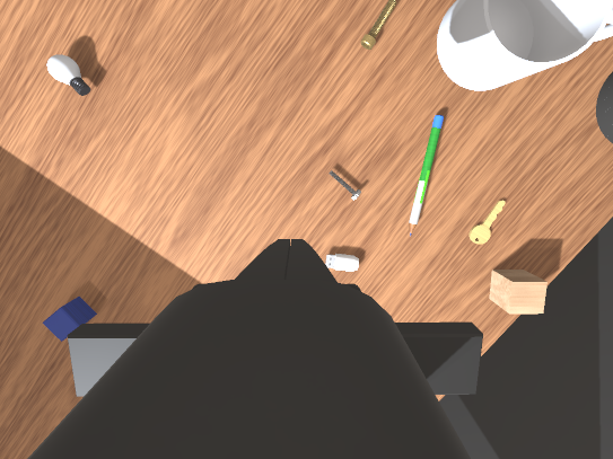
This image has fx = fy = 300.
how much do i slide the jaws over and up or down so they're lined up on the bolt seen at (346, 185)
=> Right by 5.0 cm / up by 2.0 cm.
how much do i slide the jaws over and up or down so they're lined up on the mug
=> Right by 21.6 cm / up by 17.9 cm.
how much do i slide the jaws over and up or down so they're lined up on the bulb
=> Left by 20.7 cm / up by 12.4 cm.
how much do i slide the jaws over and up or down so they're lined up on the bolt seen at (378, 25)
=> Right by 7.6 cm / up by 16.7 cm.
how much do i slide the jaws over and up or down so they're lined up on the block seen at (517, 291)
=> Right by 21.5 cm / down by 8.0 cm.
